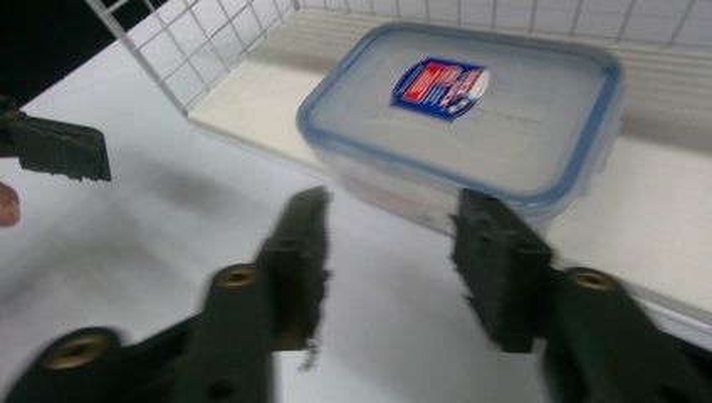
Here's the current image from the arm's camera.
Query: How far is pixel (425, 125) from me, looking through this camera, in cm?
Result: 14.9 centimetres
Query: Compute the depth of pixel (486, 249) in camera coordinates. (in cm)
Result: 8.5 centimetres
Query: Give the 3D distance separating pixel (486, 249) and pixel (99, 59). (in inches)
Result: 19.7 inches
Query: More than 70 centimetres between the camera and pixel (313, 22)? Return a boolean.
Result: False
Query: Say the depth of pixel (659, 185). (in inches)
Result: 6.5 inches
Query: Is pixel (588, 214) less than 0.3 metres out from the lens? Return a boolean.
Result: True
